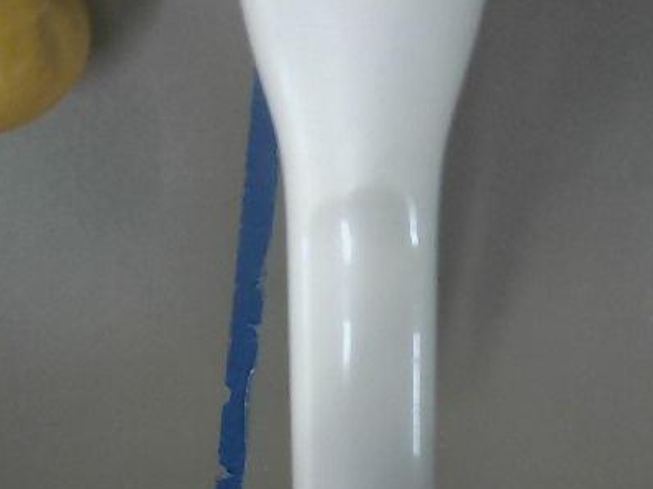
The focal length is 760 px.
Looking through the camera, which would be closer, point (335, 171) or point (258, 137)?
point (335, 171)

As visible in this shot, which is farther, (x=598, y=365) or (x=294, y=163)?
(x=598, y=365)

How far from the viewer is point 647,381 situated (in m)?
0.28

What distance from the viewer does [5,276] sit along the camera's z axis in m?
0.22

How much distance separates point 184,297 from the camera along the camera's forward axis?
0.770 feet

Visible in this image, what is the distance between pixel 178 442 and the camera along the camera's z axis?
0.837 feet

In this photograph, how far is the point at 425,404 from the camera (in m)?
0.13

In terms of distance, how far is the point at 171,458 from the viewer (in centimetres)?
25.8

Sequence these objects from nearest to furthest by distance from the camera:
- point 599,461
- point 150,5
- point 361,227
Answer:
1. point 361,227
2. point 150,5
3. point 599,461

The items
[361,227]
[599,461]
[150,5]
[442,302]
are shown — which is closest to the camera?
[361,227]

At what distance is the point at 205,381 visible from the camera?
24.8 centimetres

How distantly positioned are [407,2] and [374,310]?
1.83 inches

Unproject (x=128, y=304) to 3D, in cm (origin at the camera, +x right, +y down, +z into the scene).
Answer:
(-6.1, 1.8, 23.2)

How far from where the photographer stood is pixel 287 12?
0.391ft

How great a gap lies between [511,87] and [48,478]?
0.20m

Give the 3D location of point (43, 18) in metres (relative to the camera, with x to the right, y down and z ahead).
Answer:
(-0.063, -0.050, 0.171)

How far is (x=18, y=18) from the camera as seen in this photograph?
167 millimetres

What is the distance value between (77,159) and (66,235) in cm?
2.3

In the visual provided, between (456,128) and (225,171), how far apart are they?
6.9 centimetres

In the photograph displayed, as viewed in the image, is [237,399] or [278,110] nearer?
[278,110]

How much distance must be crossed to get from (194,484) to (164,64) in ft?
0.47

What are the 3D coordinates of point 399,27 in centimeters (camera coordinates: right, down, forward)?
(1.1, -3.2, 11.7)

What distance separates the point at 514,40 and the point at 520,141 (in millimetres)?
30
